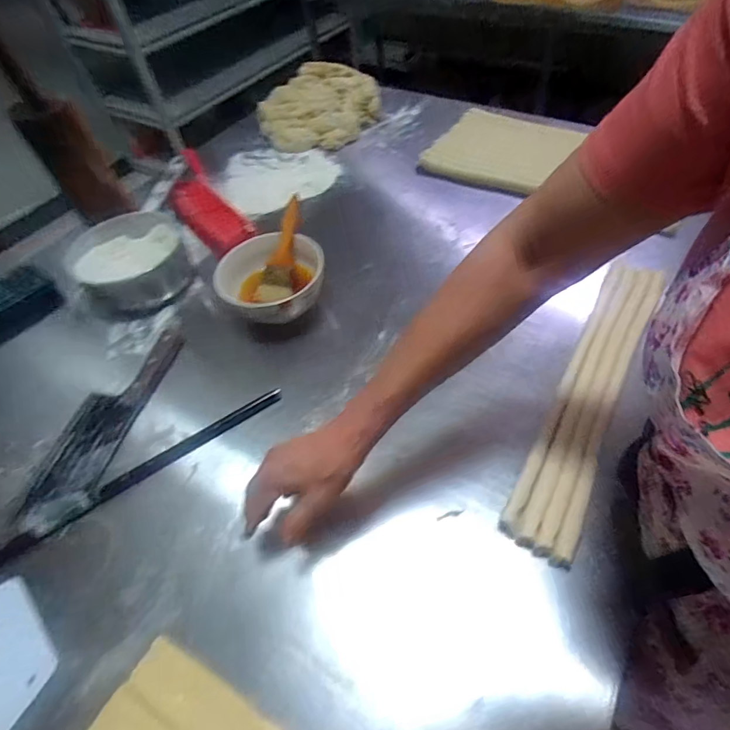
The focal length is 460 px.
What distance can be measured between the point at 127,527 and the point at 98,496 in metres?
0.055

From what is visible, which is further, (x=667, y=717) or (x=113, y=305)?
(x=113, y=305)

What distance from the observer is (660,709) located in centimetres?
37.8

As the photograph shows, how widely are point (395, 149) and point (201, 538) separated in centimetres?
87.9

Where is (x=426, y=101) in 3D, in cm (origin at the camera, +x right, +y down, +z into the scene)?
(13.2, -56.0, 93.5)

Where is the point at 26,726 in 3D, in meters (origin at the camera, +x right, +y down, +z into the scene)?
(-0.297, 0.318, 0.453)

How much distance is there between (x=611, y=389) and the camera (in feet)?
1.760

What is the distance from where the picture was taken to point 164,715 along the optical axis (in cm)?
43.9

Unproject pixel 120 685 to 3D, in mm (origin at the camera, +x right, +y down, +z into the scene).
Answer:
(-222, 292, 459)

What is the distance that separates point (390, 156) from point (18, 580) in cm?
96.8

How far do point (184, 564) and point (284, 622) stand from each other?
0.423ft

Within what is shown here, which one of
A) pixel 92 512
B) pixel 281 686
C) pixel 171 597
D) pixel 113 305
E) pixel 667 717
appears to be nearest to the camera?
pixel 667 717

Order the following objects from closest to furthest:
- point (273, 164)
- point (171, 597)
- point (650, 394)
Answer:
point (650, 394) → point (171, 597) → point (273, 164)

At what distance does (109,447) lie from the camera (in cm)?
61.0

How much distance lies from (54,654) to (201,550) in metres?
0.146

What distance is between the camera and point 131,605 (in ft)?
1.641

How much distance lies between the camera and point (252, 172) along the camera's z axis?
96.2cm

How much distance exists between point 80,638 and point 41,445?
252 mm

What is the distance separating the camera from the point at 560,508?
47.3cm

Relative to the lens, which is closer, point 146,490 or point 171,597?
point 171,597

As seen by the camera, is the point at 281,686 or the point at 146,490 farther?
the point at 146,490

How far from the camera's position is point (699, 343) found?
0.802 ft

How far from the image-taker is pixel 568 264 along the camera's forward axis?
32.6 centimetres
